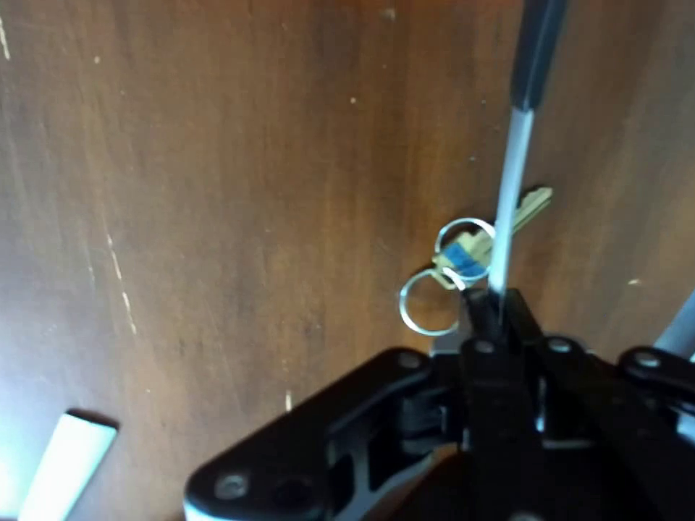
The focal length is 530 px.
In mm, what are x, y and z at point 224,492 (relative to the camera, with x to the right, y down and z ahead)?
(-19, 36, 85)

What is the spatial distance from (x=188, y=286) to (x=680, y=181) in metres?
0.179

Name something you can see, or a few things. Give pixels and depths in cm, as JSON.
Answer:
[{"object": "key", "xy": [477, 247], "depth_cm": 18.7}]

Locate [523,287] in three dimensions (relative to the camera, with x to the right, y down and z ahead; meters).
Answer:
(0.067, 0.010, 0.198)

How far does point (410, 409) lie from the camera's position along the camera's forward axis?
0.381 ft

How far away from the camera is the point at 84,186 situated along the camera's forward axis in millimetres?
170

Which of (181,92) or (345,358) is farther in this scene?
(345,358)

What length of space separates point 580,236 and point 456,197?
52 mm

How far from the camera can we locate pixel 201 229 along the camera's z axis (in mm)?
179

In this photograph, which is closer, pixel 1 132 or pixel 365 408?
pixel 365 408

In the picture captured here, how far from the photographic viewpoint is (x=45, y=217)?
0.174 metres

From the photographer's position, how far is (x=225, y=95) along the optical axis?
0.530 ft

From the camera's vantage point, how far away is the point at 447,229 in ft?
0.607

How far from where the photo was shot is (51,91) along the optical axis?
158mm

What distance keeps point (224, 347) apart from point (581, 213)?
139 mm

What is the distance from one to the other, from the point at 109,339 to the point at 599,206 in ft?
0.592

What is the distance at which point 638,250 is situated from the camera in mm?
195

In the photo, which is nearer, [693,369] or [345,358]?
[693,369]
